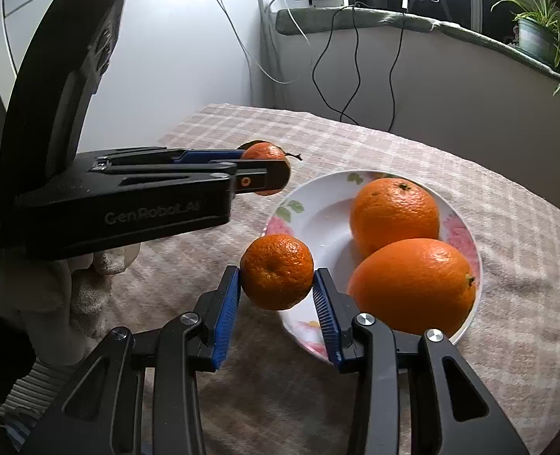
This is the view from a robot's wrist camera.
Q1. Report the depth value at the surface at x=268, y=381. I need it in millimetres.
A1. Depth: 140 millimetres.

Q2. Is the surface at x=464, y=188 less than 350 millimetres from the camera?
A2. yep

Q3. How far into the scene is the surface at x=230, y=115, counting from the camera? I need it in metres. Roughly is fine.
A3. The camera is 0.42 metres from the surface at x=230, y=115.

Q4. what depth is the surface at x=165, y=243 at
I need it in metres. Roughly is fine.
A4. Close to 0.23 metres.

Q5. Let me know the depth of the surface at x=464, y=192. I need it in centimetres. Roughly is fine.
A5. I'd say 23 centimetres.

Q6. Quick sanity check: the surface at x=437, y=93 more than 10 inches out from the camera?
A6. yep

